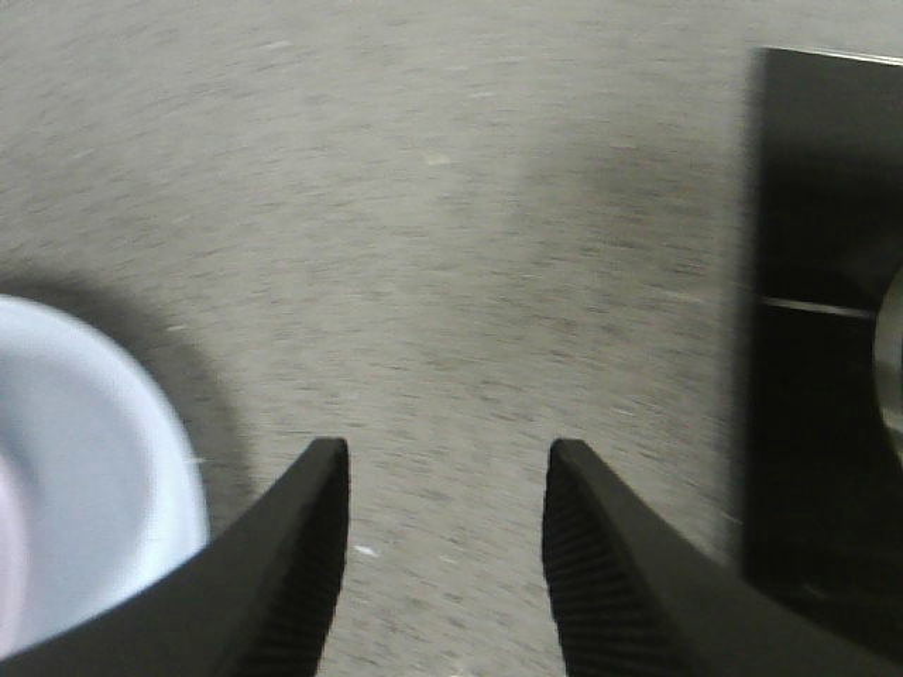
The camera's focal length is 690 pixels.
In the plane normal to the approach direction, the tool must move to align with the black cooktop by 15cm right and 11cm down.
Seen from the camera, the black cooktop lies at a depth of 28cm.
